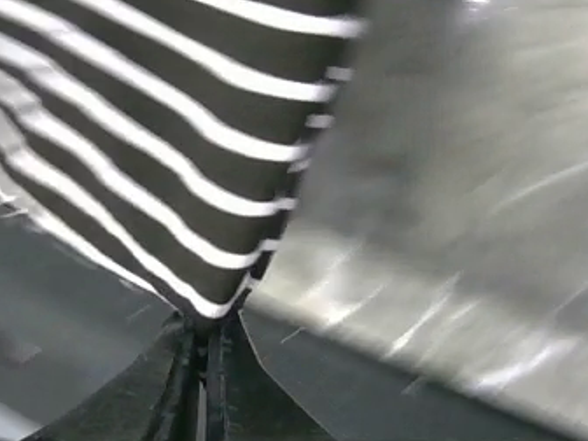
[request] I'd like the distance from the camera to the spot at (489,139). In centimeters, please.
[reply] The spot at (489,139) lies at roughly 14.7 cm from the camera.
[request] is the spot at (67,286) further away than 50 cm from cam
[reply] No.
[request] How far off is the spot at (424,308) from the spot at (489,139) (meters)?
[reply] As the crow flies, the spot at (489,139) to the spot at (424,308) is 0.049 m.
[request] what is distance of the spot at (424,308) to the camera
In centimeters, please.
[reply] The spot at (424,308) appears at a camera distance of 17.6 cm.
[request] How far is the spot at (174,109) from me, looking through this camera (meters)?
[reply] The distance between the lens and the spot at (174,109) is 0.147 m.
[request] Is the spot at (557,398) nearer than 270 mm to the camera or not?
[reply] Yes.
